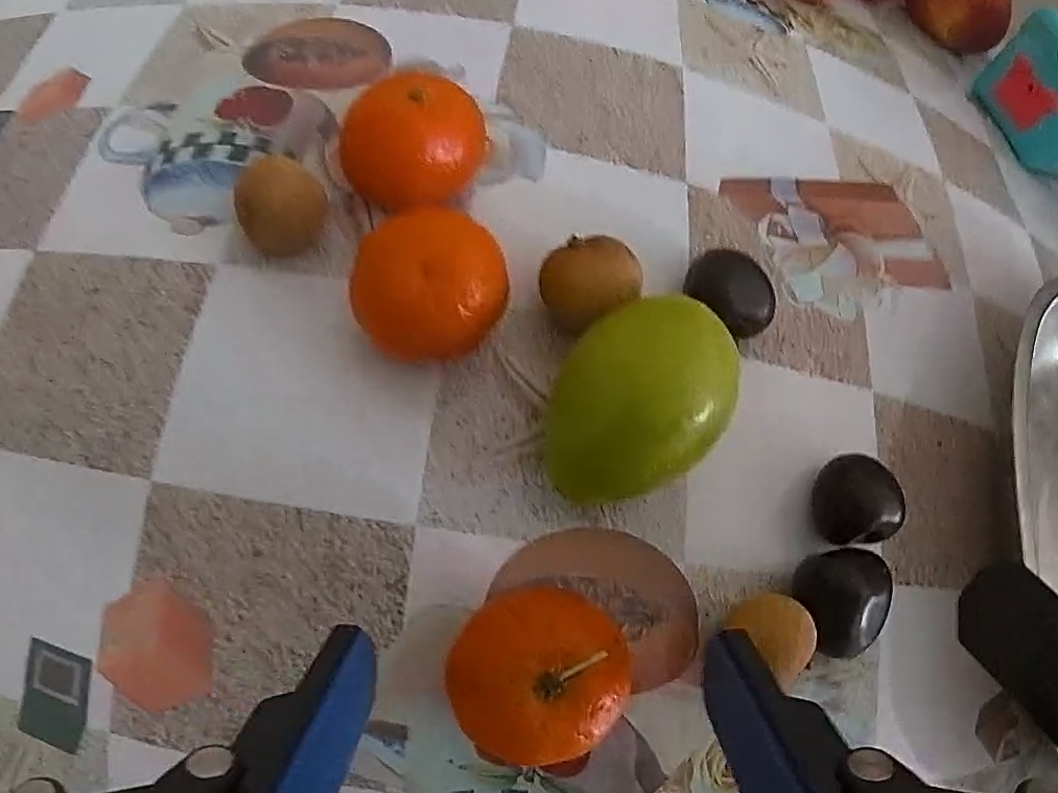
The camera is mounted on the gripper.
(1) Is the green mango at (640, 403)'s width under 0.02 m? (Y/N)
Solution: N.
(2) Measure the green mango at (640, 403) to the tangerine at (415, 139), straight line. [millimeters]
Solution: My estimate is 86 mm.
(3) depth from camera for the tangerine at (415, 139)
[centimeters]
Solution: 14.2 cm or so.
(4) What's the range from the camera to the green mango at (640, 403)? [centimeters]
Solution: Somewhere near 13.0 cm.
